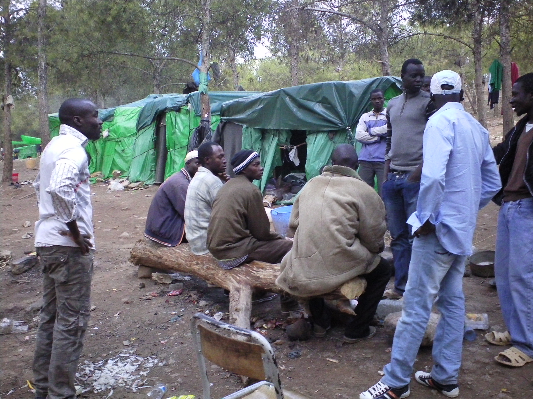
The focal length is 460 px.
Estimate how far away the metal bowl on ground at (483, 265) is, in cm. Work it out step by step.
Endpoints: (482, 250), (482, 277)
Real size ≈ 27.4 cm
Apparent size = 277 - 250 = 27 px
Distance from the camera = focal length × real size / apparent size = 460 × 27.4 / 27 = 466.8 cm
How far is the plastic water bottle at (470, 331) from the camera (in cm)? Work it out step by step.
Endpoints: (467, 324), (467, 340)
Real size ≈ 12.1 cm
Apparent size = 340 - 324 = 16 px
Distance from the camera = focal length × real size / apparent size = 460 × 12.1 / 16 = 347.9 cm
